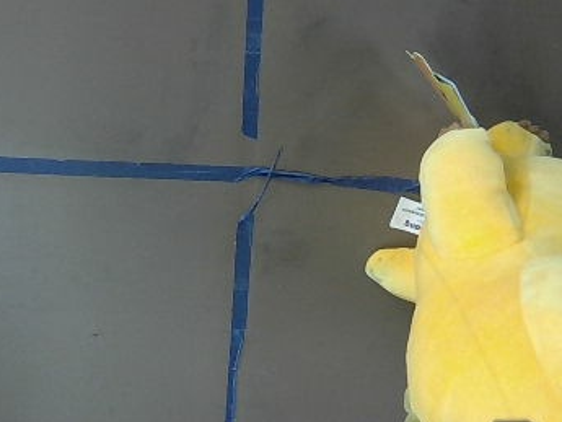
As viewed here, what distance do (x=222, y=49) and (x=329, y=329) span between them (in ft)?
0.626

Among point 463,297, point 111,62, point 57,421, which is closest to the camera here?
point 463,297

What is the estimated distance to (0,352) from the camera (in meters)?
0.474

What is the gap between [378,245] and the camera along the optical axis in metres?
0.490

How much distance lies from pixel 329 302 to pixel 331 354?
0.034m

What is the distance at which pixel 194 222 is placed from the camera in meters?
0.475

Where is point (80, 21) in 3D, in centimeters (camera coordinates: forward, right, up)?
(44.9, -12.2, 11.6)

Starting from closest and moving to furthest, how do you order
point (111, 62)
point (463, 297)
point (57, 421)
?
point (463, 297) → point (111, 62) → point (57, 421)

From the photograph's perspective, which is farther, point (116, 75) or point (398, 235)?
point (398, 235)

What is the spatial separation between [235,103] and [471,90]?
0.482ft

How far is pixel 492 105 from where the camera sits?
48.5 cm

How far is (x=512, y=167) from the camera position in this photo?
383mm

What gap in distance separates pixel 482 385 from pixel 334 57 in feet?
0.746

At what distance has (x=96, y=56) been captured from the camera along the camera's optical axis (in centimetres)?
45.3

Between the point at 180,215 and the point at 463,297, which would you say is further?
the point at 180,215

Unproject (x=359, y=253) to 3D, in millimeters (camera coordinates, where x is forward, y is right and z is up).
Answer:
(490, 49, -27)

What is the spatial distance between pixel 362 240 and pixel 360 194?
29 millimetres

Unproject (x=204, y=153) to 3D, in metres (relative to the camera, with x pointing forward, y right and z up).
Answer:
(0.470, -0.048, 0.036)

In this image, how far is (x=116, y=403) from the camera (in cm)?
48.8

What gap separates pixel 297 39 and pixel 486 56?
11.8 centimetres

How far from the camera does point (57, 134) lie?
457mm

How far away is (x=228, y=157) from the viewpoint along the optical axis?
0.471m

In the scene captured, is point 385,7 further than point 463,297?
Yes
